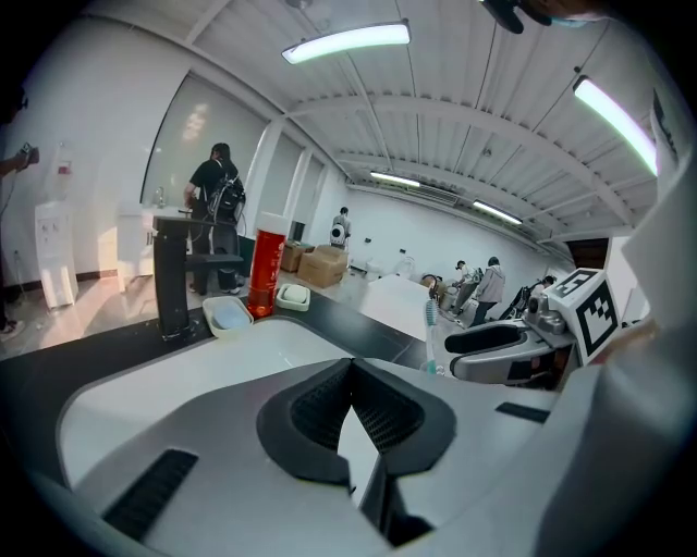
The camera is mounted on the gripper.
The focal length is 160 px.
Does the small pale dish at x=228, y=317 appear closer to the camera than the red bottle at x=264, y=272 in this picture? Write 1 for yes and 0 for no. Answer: 1
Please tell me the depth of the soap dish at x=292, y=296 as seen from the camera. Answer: ~41 centimetres
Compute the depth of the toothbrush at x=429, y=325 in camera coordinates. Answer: ~18 centimetres
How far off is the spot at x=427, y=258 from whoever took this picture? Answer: ~421 centimetres
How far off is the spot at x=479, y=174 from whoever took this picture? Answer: ~227 centimetres
